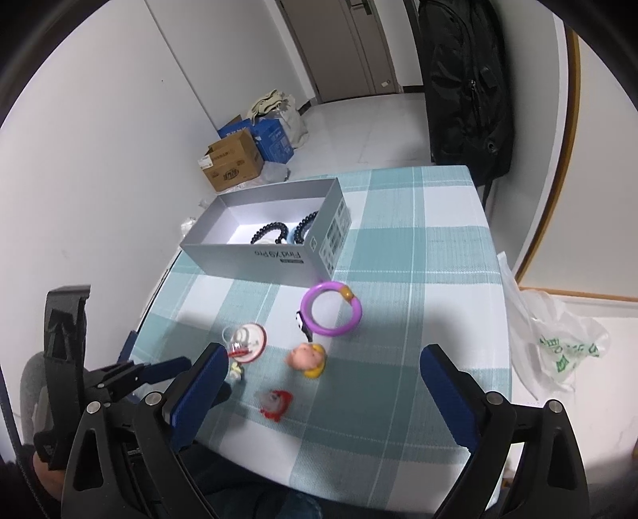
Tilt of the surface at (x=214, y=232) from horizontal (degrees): 90
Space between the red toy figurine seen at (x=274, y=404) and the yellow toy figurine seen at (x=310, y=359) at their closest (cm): 2.0
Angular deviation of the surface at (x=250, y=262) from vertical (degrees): 1
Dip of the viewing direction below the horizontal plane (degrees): 45
